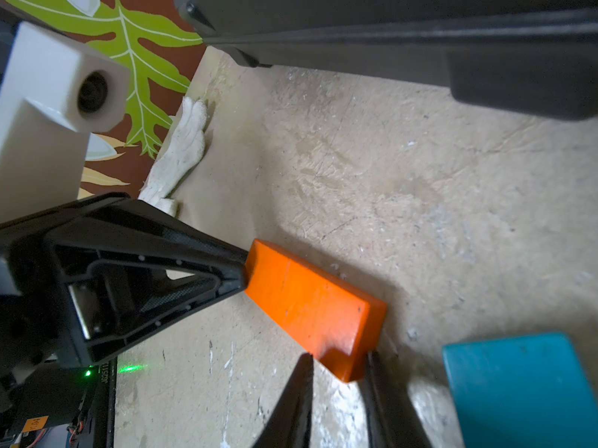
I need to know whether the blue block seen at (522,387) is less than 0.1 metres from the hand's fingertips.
Yes.
